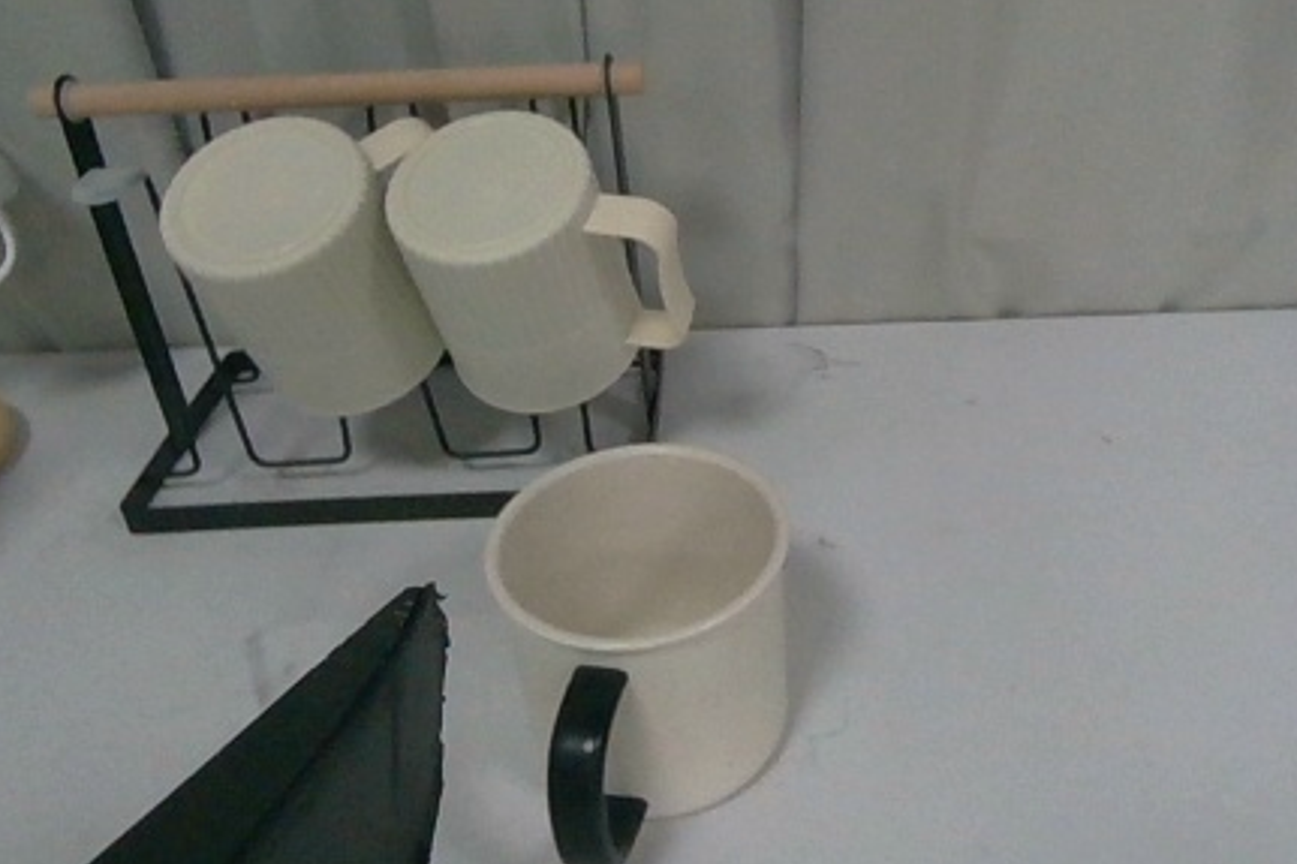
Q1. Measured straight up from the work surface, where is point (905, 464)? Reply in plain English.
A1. Its height is 0.0 cm.

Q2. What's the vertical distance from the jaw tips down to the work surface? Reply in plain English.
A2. The tips are 26.2 cm up.

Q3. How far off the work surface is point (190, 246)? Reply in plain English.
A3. Its height is 15.0 cm.

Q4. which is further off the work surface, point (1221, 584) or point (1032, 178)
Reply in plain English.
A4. Point (1032, 178) is higher.

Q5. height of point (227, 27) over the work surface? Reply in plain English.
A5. It's 17.9 cm up.

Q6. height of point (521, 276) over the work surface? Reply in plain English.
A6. It's 13.5 cm up.

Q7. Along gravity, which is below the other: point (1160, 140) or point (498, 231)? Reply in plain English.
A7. Point (1160, 140) is lower.

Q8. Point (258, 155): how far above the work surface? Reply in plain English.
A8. Its height is 16.8 cm.

